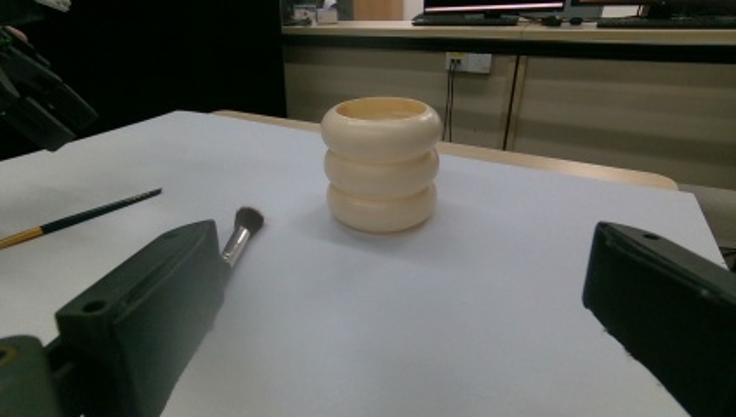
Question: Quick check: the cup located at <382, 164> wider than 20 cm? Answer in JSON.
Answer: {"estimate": false}

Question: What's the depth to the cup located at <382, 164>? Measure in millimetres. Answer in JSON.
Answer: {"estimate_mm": 297}

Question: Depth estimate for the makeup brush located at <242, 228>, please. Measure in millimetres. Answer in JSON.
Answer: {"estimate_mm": 322}

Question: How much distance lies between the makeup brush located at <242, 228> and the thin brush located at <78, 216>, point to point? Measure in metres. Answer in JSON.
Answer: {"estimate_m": 0.183}

